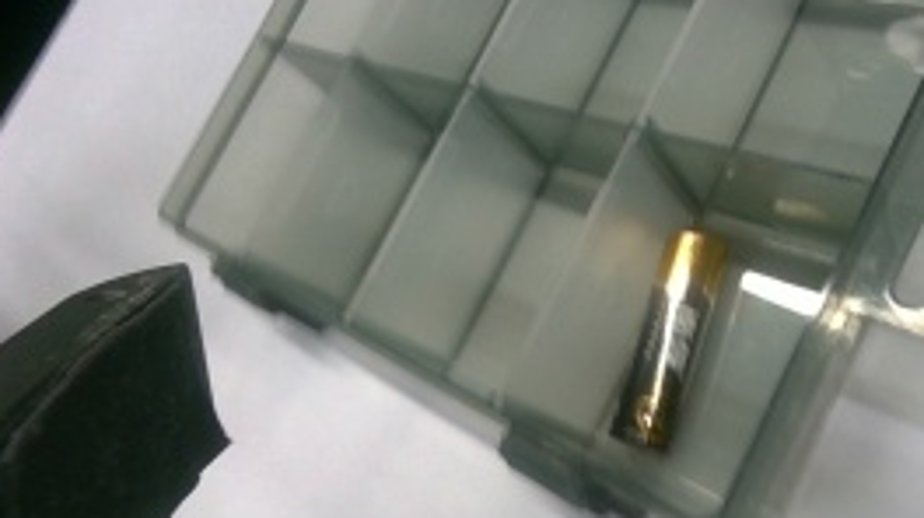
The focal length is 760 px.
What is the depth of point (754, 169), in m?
0.144
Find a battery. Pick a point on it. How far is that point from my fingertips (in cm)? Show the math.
Where the fingertips would meet: at (584, 348), depth ≈ 11.2 cm
Battery: at (666, 337), depth ≈ 16.5 cm
Ahead = object depth - fingertip depth = 16.5 - 11.2 = 5.3 cm
Right of the fingertips ≈ 2.2 cm
Down from the fingertips ≈ 0.1 cm
Total distance = √(ahead² + right² + down²) = √(5.3² + 2.2² + 0.1²) = 5.7 cm
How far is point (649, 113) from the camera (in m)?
0.154
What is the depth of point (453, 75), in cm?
24.1
